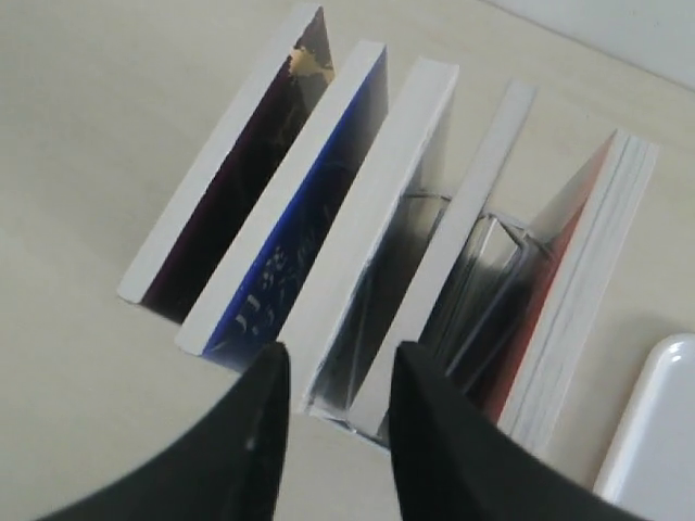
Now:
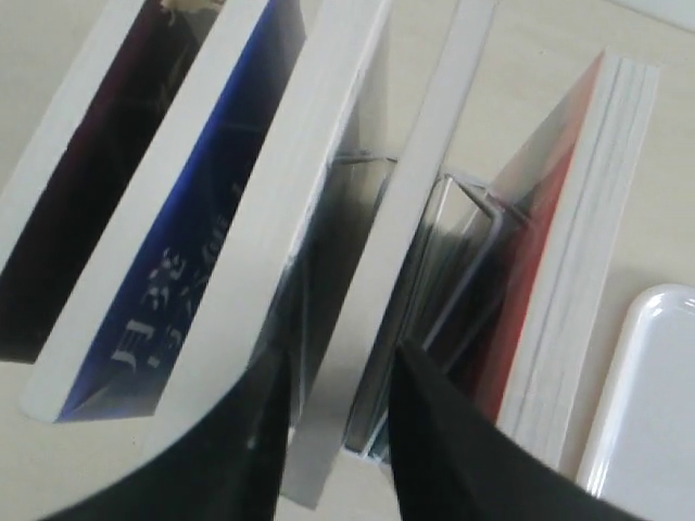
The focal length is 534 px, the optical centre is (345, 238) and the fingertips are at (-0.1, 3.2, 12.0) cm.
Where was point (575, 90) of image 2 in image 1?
[593, 158]
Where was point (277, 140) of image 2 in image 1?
[361, 185]
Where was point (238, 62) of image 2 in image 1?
[340, 120]
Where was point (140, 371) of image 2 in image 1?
[247, 334]
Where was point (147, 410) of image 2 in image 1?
[244, 368]
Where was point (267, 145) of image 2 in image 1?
[354, 187]
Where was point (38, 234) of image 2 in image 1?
[189, 235]
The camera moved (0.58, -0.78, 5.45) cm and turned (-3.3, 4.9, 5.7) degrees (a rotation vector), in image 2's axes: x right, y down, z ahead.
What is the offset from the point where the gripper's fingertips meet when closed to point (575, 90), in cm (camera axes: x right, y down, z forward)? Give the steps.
Match in image 1: (593, 158)
Lens distortion: small
Without the rotation = (593, 158) rotated by (3.3, -4.9, -5.7) degrees = (532, 108)
Parallax in x = 532 - 575 = -43 px
Pixels from centre = 532 - 345 = 187 px
Depth = (focal length · move right - pixels from centre · move ahead) / parallax = (534 · 0.58 - 187 · 5.45) / (-43) = (309.72 - 1019.15) / (-43) = -709.43 / (-43) = 16.5 cm
Right of the camera = (x - centre x) · depth / focal length = (575 - 345) · 16.5 / 534 = 7.1 cm
Down from the camera = (y - centre y) · depth / focal length = (90 - 238) · 16.5 / 534 = -4.6 cm
Offset = (right, down, depth) - fingertips = (7.1, -4.6, 16.5) - (-0.1, 3.2, 12.0) = (7.2, -7.8, 4.5) cm
Between the fingers? no
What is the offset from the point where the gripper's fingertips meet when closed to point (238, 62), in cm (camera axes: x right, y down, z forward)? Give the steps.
Match in image 1: (340, 120)
Lens distortion: small
Without the rotation = (340, 120) rotated by (3.3, -4.9, -5.7) degrees = (280, 90)
Parallax in x = 280 - 238 = 42 px
Pixels from centre = 280 - 345 = -65 px
Depth = (focal length · move right - pixels from centre · move ahead) / parallax = (534 · 0.58 - (-65) · 5.45) / 42 = (309.72 - (-354.25)) / 42 = 663.97 / 42 = 15.8 cm
Right of the camera = (x - centre x) · depth / focal length = (238 - 345) · 15.8 / 534 = -3.2 cm
Down from the camera = (y - centre y) · depth / focal length = (62 - 238) · 15.8 / 534 = -5.2 cm
Offset = (right, down, depth) - fingertips = (-3.2, -5.2, 15.8) - (-0.1, 3.2, 12.0) = (-3.1, -8.4, 3.8) cm
Between the fingers? no
